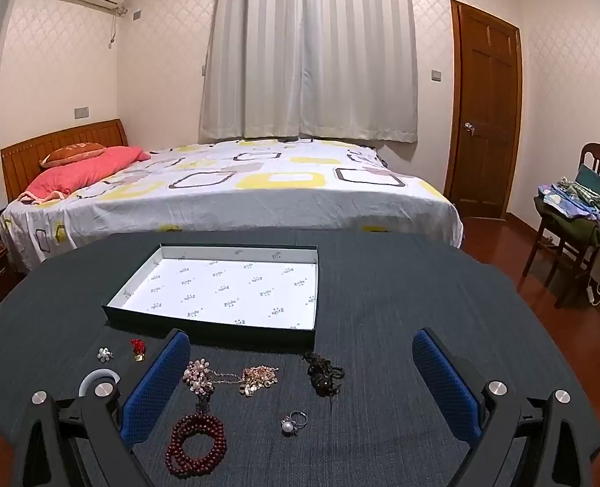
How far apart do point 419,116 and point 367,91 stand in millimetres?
478

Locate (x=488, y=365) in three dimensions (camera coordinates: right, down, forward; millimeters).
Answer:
(248, 157, 262)

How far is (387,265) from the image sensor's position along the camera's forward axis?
0.499m

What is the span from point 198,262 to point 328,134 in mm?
1665

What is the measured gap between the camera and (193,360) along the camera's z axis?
0.292 meters

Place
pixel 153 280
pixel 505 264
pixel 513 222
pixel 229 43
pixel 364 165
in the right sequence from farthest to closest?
pixel 513 222 → pixel 229 43 → pixel 505 264 → pixel 364 165 → pixel 153 280

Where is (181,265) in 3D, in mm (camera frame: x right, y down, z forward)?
(-230, 42, 490)

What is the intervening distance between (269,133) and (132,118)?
1290 mm

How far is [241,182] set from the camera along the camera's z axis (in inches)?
30.69

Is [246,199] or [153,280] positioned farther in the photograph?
[246,199]

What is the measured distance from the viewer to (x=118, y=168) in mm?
1316

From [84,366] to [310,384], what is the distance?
0.312 m

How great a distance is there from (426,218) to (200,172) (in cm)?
81.7

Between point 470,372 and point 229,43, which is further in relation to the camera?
point 229,43

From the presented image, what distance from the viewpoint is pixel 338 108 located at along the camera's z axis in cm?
178.0

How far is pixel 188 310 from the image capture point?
375 mm

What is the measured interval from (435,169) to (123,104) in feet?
9.212

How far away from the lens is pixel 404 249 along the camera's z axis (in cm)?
56.3

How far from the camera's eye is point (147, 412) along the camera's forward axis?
59 millimetres

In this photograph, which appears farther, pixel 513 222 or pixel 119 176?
pixel 513 222

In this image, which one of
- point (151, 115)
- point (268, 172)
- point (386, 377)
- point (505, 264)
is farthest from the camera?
point (151, 115)

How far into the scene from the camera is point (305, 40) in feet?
5.158

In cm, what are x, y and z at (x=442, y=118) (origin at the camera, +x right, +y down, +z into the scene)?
(115.1, -103.5, 180.8)
